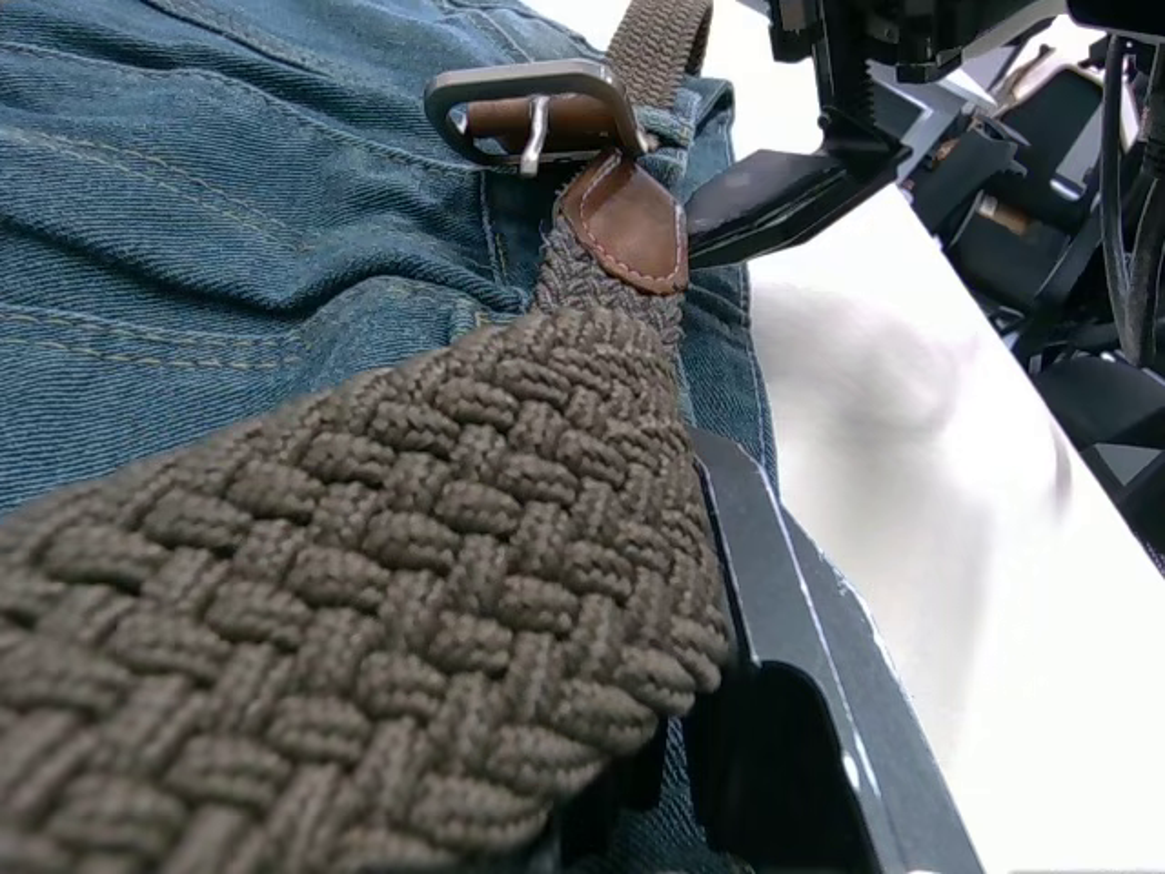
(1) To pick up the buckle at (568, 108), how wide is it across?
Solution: 1.7 cm
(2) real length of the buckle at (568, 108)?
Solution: 3.5 cm
